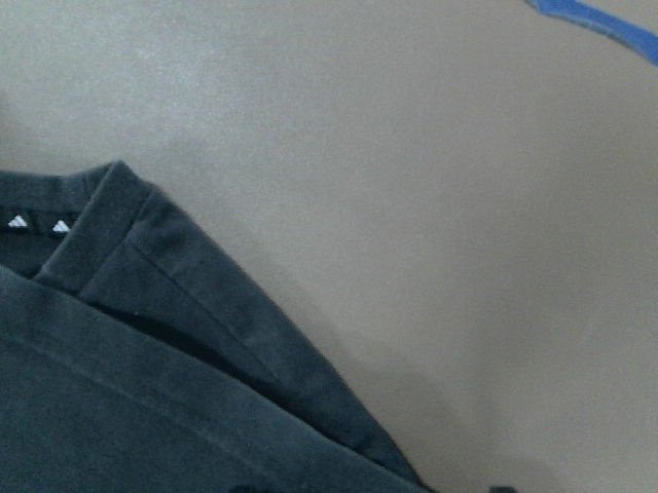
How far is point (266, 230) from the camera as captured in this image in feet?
0.564

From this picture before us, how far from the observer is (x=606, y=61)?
0.540 ft

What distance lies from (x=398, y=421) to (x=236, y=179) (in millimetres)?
103

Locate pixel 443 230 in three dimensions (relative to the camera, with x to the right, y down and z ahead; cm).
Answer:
(3.9, -0.5, 16.5)

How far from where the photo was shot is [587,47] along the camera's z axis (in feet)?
0.543

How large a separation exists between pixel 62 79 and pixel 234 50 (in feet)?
0.228

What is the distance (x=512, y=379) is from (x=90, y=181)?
16.4cm

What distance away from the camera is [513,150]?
165mm

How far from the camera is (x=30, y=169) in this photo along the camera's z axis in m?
0.183

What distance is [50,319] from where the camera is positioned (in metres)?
0.172

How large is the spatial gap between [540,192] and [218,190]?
11.4 centimetres

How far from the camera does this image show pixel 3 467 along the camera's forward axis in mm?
170

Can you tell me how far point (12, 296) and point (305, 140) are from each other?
12.2 centimetres

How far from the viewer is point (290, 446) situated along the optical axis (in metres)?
0.158

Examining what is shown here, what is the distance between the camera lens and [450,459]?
15.8 cm

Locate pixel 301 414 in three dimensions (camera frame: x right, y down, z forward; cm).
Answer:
(-1.0, 5.7, 16.0)

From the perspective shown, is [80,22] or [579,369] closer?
[579,369]

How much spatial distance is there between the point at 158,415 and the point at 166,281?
0.152ft

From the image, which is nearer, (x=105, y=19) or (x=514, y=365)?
(x=514, y=365)

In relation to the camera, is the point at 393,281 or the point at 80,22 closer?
the point at 393,281

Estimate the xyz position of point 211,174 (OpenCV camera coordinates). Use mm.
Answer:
(-44, -26, 176)
